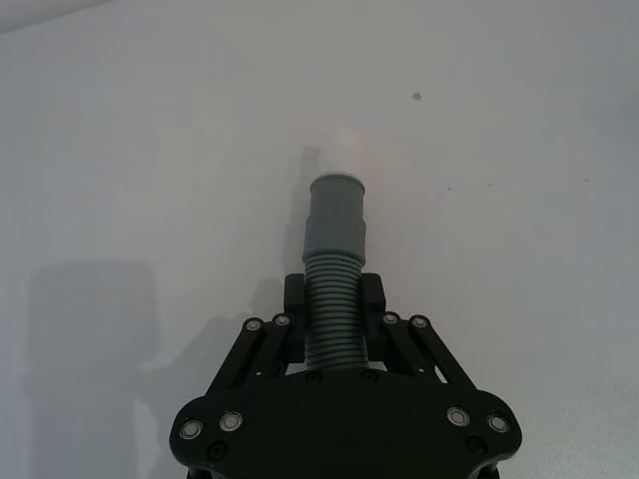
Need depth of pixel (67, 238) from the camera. about 0.211 m
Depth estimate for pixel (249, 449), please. about 0.096 m
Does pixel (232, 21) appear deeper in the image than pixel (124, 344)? yes
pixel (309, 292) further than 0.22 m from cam no
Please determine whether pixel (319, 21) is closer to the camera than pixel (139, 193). no
